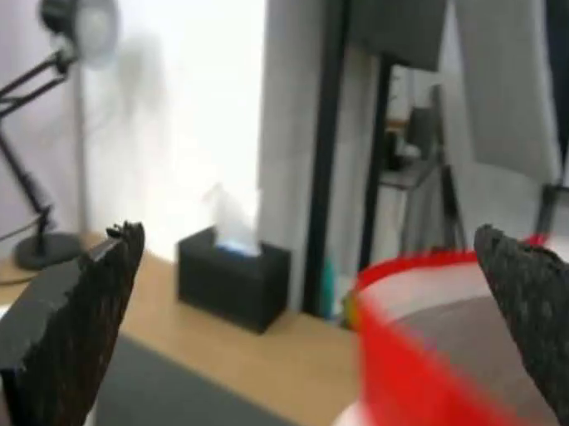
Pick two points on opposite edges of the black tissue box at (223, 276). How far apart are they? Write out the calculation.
True size ≈ 21.8 cm
Opposite edges: (177, 263), (287, 295)
Size in pixels = √((287 - 177)² + (295 - 263)²) = 115 px
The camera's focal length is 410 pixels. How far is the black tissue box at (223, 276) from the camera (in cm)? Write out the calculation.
Depth = focal length · true size / size in pixels = 410 · 21.8 / 115 = 77.7 cm
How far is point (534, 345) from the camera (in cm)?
10.2
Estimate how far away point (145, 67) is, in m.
0.91
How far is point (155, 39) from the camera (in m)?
0.88
